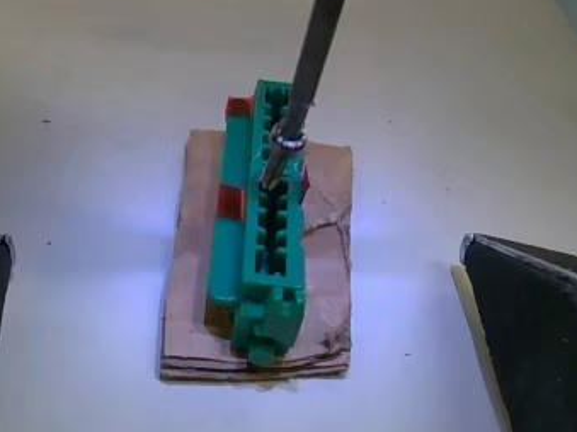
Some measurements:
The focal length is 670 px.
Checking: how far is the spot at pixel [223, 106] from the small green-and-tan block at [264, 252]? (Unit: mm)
About 48 mm.
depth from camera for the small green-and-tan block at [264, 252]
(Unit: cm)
About 9.7 cm.
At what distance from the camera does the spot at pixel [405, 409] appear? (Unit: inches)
About 3.9 in.
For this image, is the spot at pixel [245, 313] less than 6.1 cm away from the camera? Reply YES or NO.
NO.
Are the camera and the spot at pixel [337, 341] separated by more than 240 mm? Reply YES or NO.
NO.
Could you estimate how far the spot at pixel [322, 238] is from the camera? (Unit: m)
About 0.113 m.
